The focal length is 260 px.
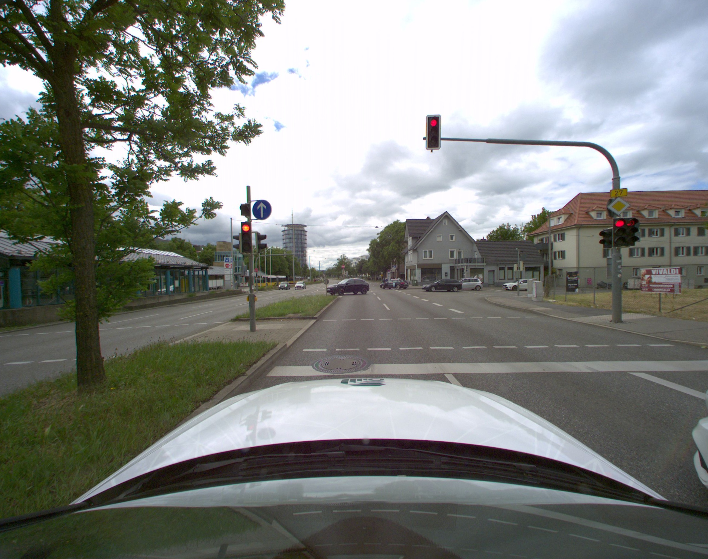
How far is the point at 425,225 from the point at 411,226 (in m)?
2.62

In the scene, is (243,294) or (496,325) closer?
(496,325)

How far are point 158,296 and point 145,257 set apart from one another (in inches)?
838

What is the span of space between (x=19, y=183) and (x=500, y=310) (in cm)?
1417

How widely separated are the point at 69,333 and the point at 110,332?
1.83 meters

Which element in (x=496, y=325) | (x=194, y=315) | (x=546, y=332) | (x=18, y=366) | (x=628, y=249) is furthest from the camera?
(x=628, y=249)

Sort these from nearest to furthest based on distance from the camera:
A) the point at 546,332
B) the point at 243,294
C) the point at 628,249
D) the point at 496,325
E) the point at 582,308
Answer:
the point at 546,332
the point at 496,325
the point at 582,308
the point at 243,294
the point at 628,249

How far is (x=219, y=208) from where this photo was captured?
3819 mm

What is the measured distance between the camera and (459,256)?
44.0 metres

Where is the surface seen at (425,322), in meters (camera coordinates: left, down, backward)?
(-2.27, 1.51, -9.04)

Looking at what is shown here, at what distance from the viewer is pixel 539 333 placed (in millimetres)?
7103

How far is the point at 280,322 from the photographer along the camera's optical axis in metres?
9.30

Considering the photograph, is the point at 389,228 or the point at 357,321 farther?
the point at 389,228

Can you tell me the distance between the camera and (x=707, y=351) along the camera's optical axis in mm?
5335

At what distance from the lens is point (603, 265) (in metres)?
39.5

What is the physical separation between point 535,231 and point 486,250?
14967mm

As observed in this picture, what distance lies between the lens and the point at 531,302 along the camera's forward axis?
1409 centimetres

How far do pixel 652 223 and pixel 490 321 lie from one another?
49482 millimetres

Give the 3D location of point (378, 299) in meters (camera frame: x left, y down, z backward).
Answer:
(-1.39, 1.52, -18.87)

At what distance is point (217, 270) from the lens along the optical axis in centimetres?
5660

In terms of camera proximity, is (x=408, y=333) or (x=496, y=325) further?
(x=496, y=325)

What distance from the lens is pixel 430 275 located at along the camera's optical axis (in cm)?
5037

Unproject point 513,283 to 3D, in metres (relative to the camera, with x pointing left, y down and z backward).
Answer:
(-19.85, 0.69, -33.95)
